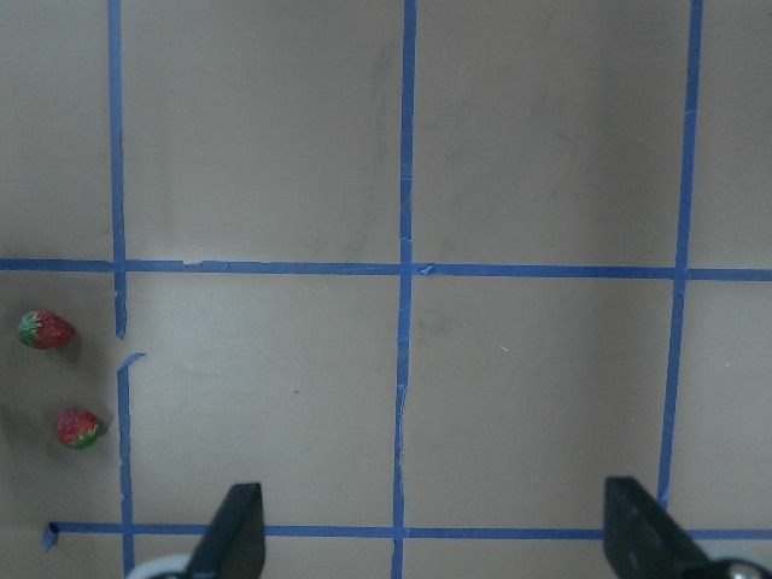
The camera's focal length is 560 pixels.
How deep is the small red strawberry @ column 44, row 331 relative to the fingertips, in the gripper's pointing direction? about 293 millimetres
Is the small red strawberry @ column 44, row 331 sitting left or right of the fingertips? left
